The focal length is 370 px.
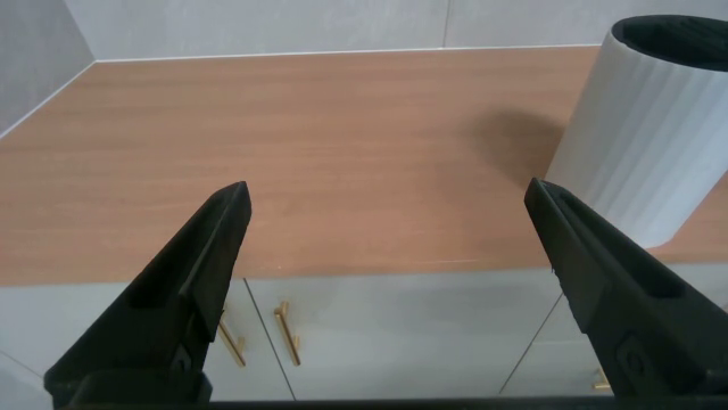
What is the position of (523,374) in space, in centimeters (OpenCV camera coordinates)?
(31.8, 33.1, 72.7)

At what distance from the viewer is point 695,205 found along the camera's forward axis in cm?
37.3

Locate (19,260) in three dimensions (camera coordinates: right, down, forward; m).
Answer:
(-0.395, 0.059, 0.411)

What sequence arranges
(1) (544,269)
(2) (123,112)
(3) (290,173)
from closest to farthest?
(1) (544,269), (3) (290,173), (2) (123,112)

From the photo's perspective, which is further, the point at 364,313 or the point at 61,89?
the point at 61,89

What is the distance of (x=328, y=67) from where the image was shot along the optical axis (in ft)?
2.507

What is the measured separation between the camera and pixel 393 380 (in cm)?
70.5

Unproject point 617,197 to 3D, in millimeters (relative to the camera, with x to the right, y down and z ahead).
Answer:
(261, -11, 376)

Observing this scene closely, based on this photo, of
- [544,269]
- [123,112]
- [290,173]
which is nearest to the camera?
[544,269]

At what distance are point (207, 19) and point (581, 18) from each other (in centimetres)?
80.7

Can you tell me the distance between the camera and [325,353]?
58.2 centimetres

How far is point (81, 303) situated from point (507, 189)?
541mm

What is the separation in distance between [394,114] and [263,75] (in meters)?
0.299

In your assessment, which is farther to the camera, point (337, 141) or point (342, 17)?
point (342, 17)

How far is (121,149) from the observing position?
1.829ft

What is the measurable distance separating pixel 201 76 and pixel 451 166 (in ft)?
1.787

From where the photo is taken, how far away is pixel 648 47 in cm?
34.9

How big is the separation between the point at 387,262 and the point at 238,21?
0.653m

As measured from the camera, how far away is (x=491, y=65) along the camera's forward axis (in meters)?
0.771

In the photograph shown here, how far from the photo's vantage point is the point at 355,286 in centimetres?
42.8

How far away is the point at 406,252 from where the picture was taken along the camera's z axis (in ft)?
1.343

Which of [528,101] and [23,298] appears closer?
[23,298]

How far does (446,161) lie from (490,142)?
0.088 meters
